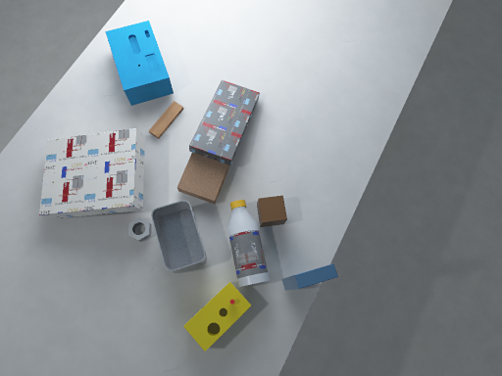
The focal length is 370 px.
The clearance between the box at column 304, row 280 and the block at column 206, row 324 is 0.07 metres.
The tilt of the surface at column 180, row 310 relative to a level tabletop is 0°.
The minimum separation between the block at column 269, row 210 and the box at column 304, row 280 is 0.10 metres.
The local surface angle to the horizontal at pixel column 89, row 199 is 13°.
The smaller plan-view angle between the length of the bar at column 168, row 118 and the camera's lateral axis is 56°.
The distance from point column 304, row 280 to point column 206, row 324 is 0.20 metres.
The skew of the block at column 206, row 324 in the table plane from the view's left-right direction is 43°.
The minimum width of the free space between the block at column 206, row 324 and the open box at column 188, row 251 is 0.06 metres.
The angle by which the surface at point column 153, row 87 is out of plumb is 1°.
